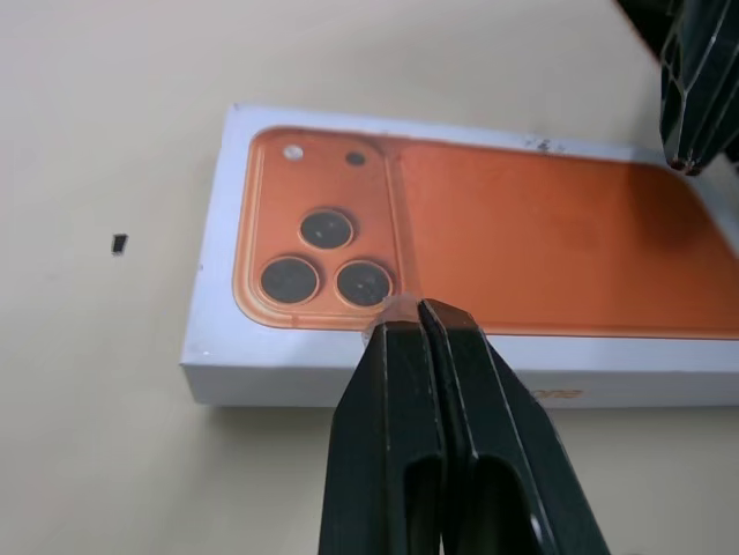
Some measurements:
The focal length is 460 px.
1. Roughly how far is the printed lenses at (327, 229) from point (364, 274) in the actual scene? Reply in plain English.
Estimated: 0.7 in.
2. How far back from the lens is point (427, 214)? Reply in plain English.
Maybe 5.3 in.
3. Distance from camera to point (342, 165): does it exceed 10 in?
No
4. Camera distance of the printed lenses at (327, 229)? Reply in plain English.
About 5.0 in.
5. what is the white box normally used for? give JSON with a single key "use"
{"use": "packaging a smartphone"}
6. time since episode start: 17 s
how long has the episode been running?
17 s
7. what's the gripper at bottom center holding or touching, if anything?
looks like a clear round sticker at the box's edge
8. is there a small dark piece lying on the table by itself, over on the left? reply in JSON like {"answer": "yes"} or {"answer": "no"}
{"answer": "yes"}
